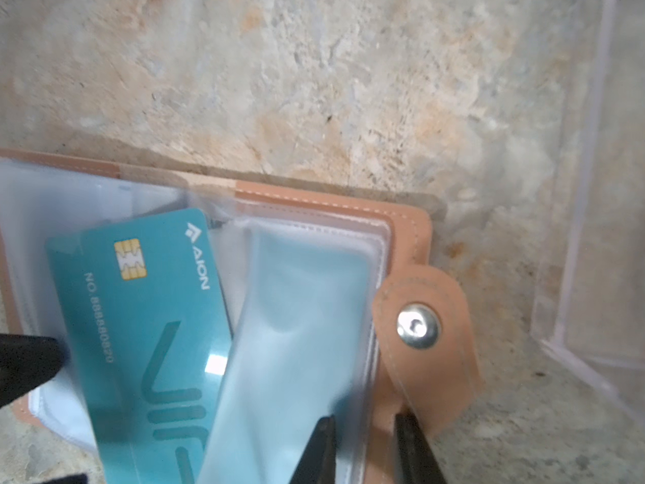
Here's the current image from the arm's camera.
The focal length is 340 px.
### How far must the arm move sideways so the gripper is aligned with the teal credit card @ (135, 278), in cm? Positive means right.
-7.8

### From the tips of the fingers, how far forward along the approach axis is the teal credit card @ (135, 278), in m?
0.033

